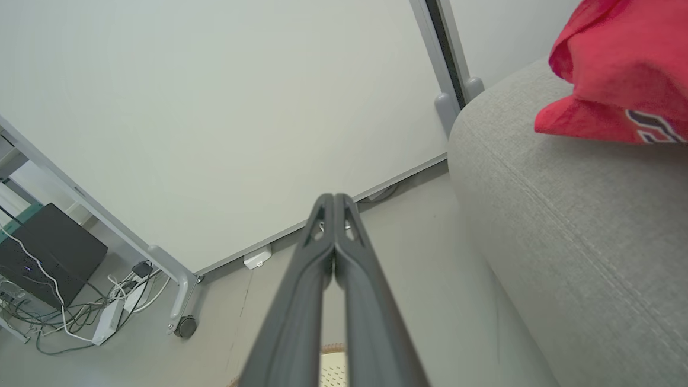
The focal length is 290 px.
Query: The surface at (12,129) is how far from the camera? In inches, please. No need to be exact.
Result: 25 inches
Query: The surface at (581,169) is how far from the camera? In inches, please. No need to be exact.
Result: 9 inches
Query: The surface at (267,3) is how far from the camera? In inches, please. No need to be exact.
Result: 22 inches
Query: The surface at (84,252) is how far from the camera? In inches, please. No need to be exact.
Result: 68 inches
Query: The surface at (211,307) is how far from the camera? In inches, please. No need to be exact.
Result: 36 inches
Query: The surface at (445,361) is how far from the camera? In inches, please. No need to be exact.
Result: 20 inches
Query: How far from the camera would you say the surface at (592,110) is? In inches, please. No need to be exact.
Result: 8 inches
